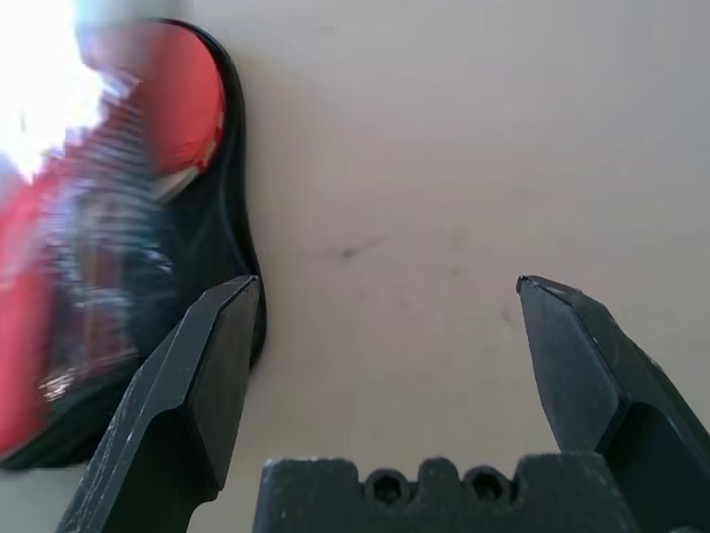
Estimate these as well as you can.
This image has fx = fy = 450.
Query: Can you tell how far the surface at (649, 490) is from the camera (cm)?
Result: About 7.4 centimetres
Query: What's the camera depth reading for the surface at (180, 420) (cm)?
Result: About 7.4 centimetres
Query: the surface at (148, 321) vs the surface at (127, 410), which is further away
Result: The surface at (148, 321)
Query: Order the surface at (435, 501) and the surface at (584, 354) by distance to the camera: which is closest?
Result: The surface at (435, 501)
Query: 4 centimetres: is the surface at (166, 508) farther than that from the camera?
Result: Yes
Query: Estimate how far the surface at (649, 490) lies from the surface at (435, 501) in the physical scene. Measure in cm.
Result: About 4.2 centimetres
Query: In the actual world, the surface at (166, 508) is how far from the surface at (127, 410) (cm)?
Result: About 1.7 centimetres
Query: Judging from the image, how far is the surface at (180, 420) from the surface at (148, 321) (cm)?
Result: About 12.7 centimetres
